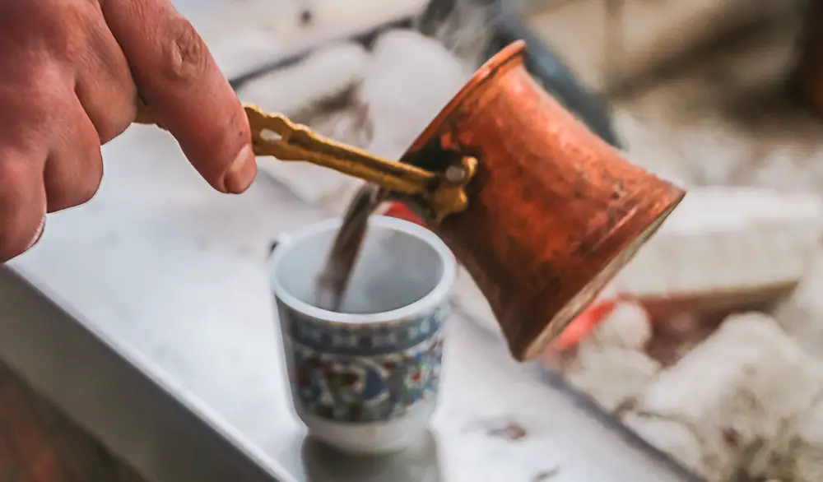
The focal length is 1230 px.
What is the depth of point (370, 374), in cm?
42.0
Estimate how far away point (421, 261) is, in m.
0.45
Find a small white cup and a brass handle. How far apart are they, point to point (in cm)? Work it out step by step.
Small white cup: pixel (369, 337), depth ≈ 41.1 cm
Brass handle: pixel (353, 162), depth ≈ 38.6 cm
Gap across the image ≈ 5.7 cm
Depth gap = 41.1 - 38.6 = 2.5 cm
Straight-line distance = √(gap across the image² + depth gap²) = √(5.7² + 2.5²) = 6.2 cm
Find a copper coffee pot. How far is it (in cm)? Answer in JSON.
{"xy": [509, 196], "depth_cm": 39.3}
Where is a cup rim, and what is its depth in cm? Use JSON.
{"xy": [374, 317], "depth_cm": 40.9}
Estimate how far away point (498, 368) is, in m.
0.52
